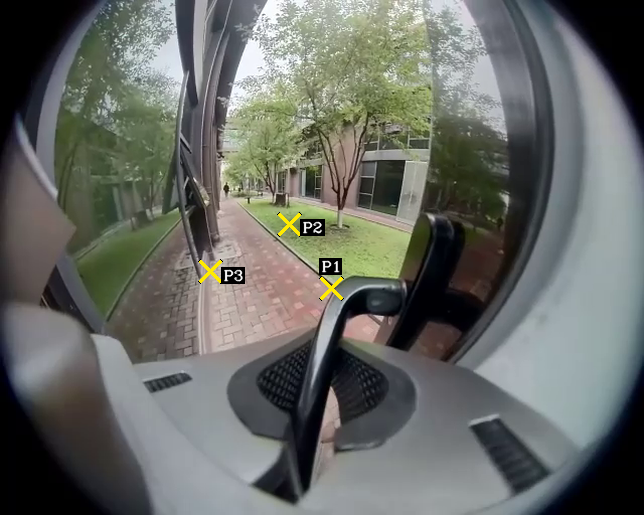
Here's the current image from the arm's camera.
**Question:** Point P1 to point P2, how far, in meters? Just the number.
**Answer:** 3.17

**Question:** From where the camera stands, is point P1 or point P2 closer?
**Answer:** point P1

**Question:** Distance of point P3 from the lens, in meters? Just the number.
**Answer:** 2.11

